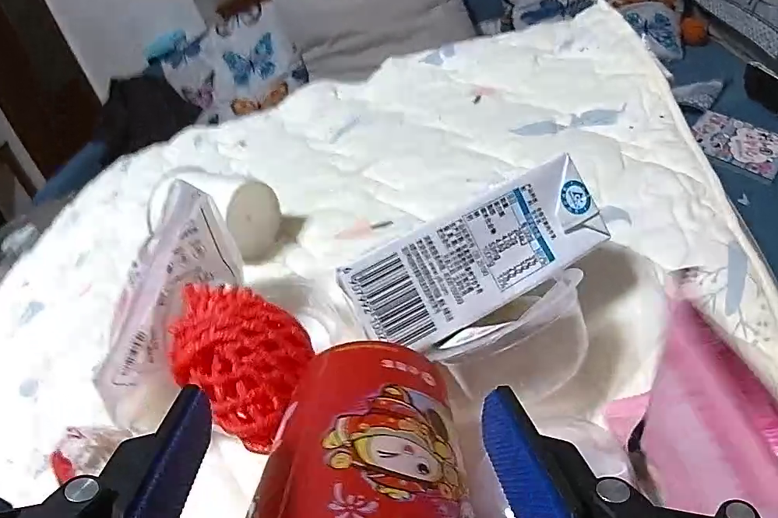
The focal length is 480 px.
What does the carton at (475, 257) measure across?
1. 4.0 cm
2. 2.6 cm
1. 4.0 cm
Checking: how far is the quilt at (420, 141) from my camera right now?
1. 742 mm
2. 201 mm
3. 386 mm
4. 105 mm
3. 386 mm
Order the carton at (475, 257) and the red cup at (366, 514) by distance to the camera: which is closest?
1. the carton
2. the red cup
2. the red cup
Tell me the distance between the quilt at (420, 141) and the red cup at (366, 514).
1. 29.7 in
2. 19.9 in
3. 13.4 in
3. 13.4 in
